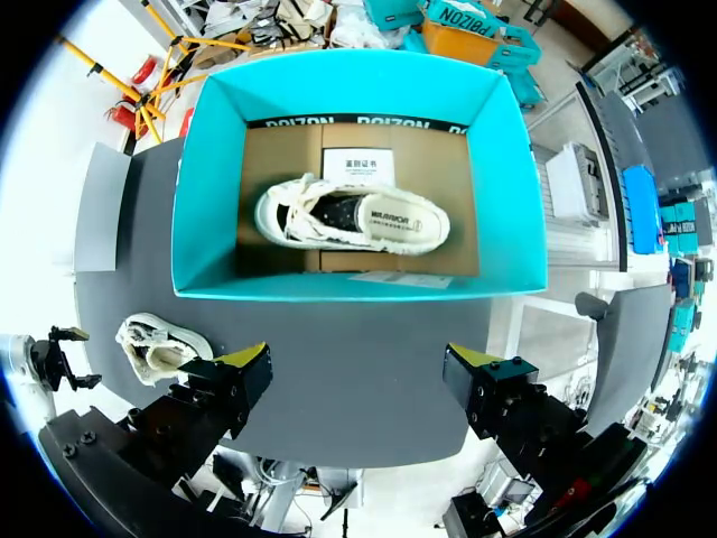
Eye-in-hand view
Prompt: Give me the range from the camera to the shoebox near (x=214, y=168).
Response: I'd estimate 25.8 centimeters.

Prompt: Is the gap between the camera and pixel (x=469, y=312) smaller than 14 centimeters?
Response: no

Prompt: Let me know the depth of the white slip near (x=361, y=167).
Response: I'd say 34.6 centimeters.

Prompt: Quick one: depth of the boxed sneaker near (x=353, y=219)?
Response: Estimated at 25.0 centimeters.

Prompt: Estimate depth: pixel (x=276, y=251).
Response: Roughly 34.4 centimeters from the viewpoint.

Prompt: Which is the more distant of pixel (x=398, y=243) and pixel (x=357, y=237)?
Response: The farther one is pixel (x=398, y=243).

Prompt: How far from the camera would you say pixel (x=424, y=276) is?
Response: Around 32.0 centimeters.

